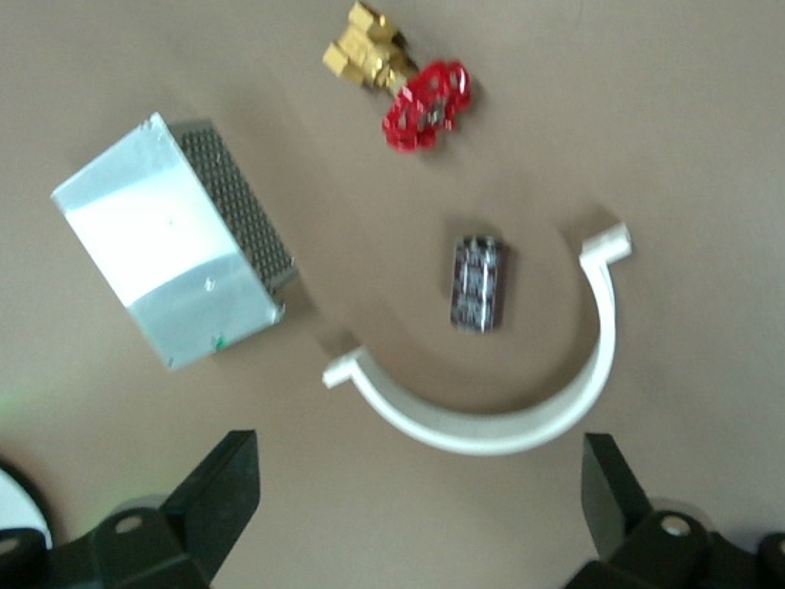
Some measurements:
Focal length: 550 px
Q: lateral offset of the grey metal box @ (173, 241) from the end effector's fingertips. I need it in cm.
15 left
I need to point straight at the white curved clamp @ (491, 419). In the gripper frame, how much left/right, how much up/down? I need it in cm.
3 right; 6 down
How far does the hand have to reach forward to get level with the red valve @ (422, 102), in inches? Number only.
4
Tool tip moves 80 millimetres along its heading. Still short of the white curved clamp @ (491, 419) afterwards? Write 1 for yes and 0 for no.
1
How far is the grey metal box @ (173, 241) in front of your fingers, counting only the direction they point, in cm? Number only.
16
